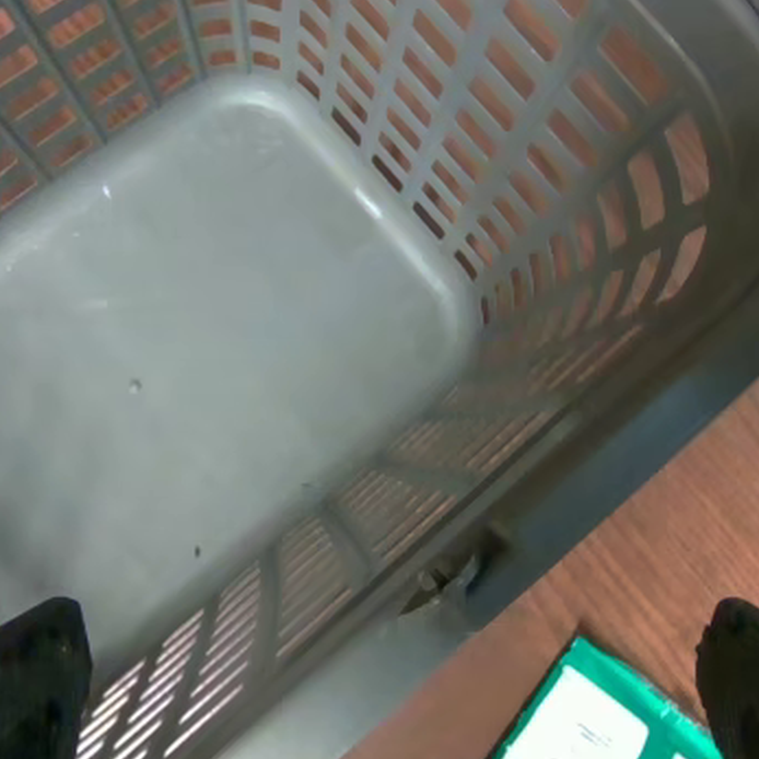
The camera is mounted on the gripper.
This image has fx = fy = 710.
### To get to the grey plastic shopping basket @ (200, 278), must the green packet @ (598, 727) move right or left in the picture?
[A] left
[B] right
A

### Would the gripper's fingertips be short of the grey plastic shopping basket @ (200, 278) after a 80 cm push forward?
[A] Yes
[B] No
B

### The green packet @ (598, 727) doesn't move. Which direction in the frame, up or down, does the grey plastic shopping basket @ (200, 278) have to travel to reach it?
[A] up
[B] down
B

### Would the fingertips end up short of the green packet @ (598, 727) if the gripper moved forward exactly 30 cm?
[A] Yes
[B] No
B

